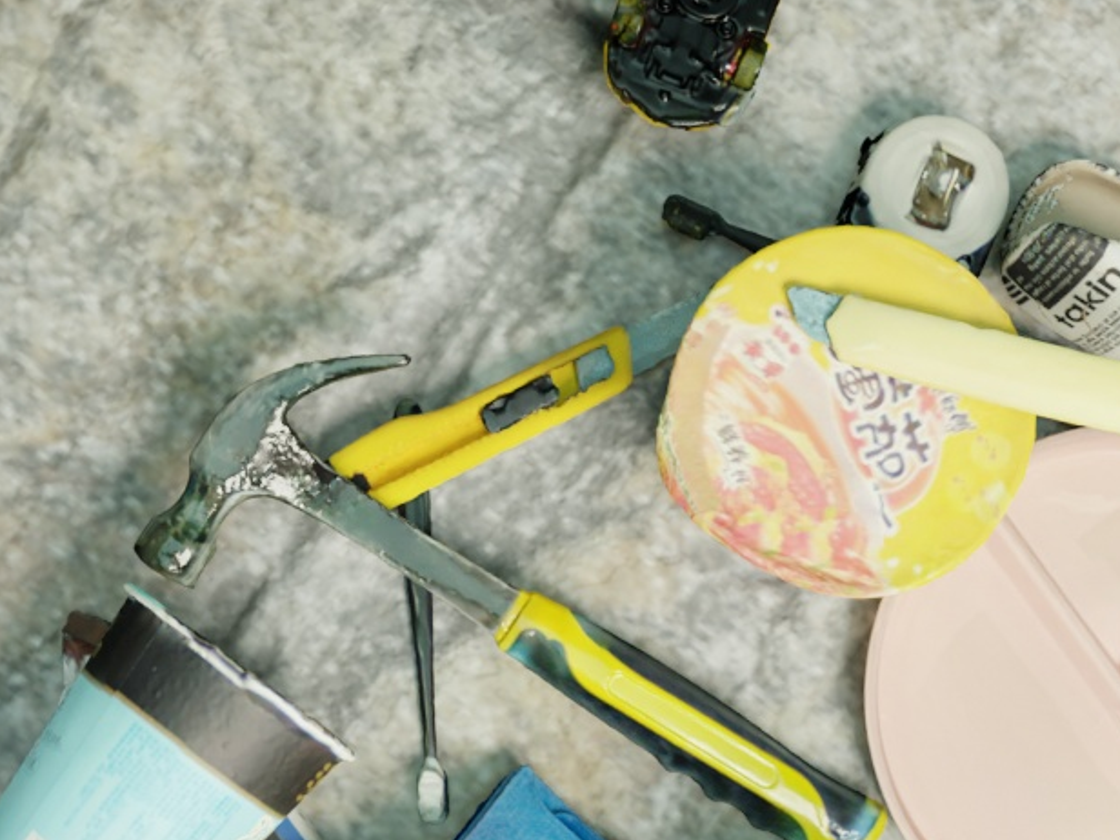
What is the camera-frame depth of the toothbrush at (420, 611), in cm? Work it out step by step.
Edge pixels: (409, 400), (433, 823)
Physical size across the view: about 17.9 cm
Apparent size = sqrt((433 - 409)^2 + (823 - 400)^2) = 424 px
Focal length: about 1670 px
Distance from the camera = focal length * physical size / apparent size = 1670 * 17.9 / 424 = 70.5 cm
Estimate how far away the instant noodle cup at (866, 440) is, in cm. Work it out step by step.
Edge pixels: (658, 419), (1036, 419)
Physical size across the view: about 15.1 cm
Apparent size = 1036 - 658 = 378 px
Distance from the camera = focal length * physical size / apparent size = 1670 * 15.1 / 378 = 66.7 cm
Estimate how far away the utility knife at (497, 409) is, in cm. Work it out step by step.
Edge pixels: (347, 478), (699, 301)
Physical size across the view: about 16.5 cm
Apparent size = sqrt((699 - 347)^2 + (478 - 301)^2) = 394 px
Distance from the camera = focal length * physical size / apparent size = 1670 * 16.5 / 394 = 69.9 cm
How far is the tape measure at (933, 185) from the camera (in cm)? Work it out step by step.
Edge pixels: (858, 157), (1007, 212)
Physical size across the view: about 6.7 cm
Apparent size = sqrt((1007 - 858)^2 + (212 - 157)^2) = 159 px
Distance from the camera = focal length * physical size / apparent size = 1670 * 6.7 / 159 = 70.4 cm
